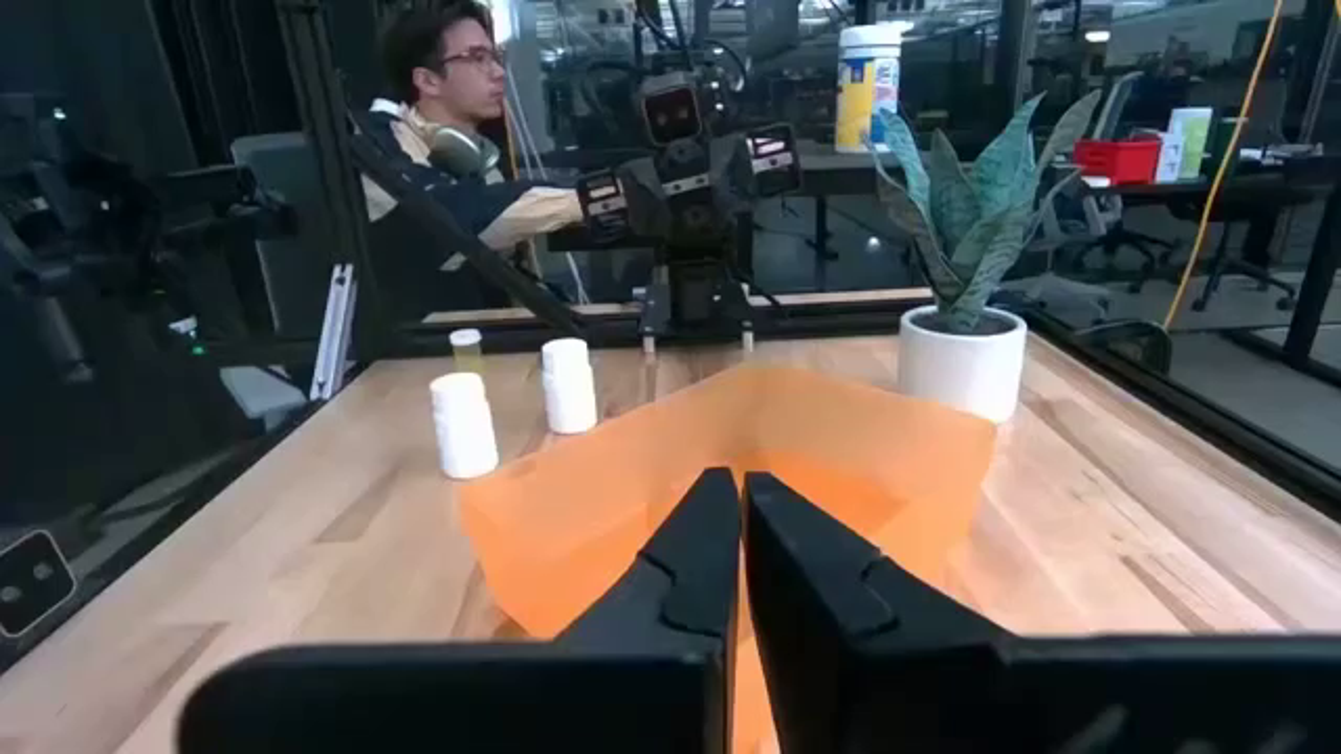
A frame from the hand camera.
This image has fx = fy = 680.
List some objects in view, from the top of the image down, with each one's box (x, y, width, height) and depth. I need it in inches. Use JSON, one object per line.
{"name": "white pill bottle", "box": [834, 21, 77, 132], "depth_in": 46.0}
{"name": "potted snake plant", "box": [876, 92, 224, 331], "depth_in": 19.9}
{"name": "red box", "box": [1075, 138, 86, 46], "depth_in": 85.0}
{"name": "small bottle with white cap", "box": [448, 329, 36, 44], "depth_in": 24.3}
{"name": "small bottle with white cap", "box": [543, 337, 54, 97], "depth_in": 21.5}
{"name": "orange translucent bin", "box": [461, 367, 534, 385], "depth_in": 15.2}
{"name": "small bottle with white cap", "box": [430, 373, 69, 107], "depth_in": 18.7}

